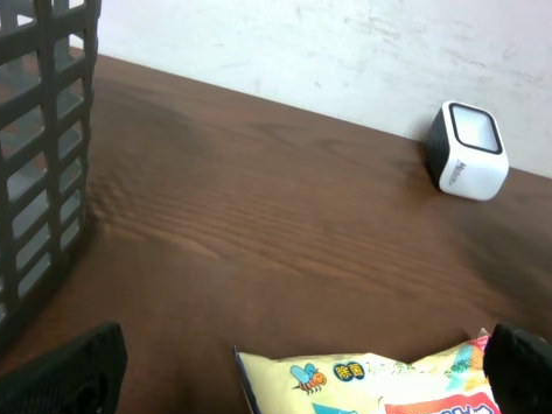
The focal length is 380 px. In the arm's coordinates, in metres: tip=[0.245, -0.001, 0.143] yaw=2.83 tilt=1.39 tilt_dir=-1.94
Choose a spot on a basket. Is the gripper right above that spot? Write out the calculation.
Basket: at (11, 47)
Where the gripper would land: below the picture
Error right in the picture ≈ -0.108 m
Error up in the picture ≈ 0.078 m
Picture right, in the arm's axes = (cos(yaw), sin(yaw)) = (cos(2.83), sin(2.83)) = (-0.952, 0.307)
Picture up, in the arm's axes = (-sin(yaw), cos(yaw)) = (-0.307, -0.952)
Move = error right × picture right + error up × picture up = -0.108 × (-0.952, 0.307) + 0.078 × (-0.307, -0.952) = (0.079, -0.107) m
New position = tip + move = (0.245, -0.001) + (0.079, -0.107) = (0.324, -0.108) m
Length of the move = √(0.079² + (-0.107)²) = 0.133 m
Lined up (within 0.02 m)? 0.133 ≥ 0.02, so no
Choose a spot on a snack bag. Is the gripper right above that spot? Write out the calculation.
Snack bag: at (425, 386)
Where the gripper would land: below the picture
Error right in the picture ≈ 0.106 m
Error up in the picture ≈ 0.059 m
Picture right, in the arm's axes = (cos(yaw), sin(yaw)) = (cos(2.83), sin(2.83)) = (-0.952, 0.307)
Picture up, in the arm's axes = (-sin(yaw), cos(yaw)) = (-0.307, -0.952)
Move = error right × picture right + error up × picture up = 0.106 × (-0.952, 0.307) + 0.059 × (-0.307, -0.952) = (-0.119, -0.024) m
New position = tip + move = (0.245, -0.001) + (-0.119, -0.024) = (0.126, -0.025) m
Length of the move = √((-0.119)² + (-0.024)²) = 0.121 m
Lined up (within 0.02 m)? 0.121 ≥ 0.02, so no
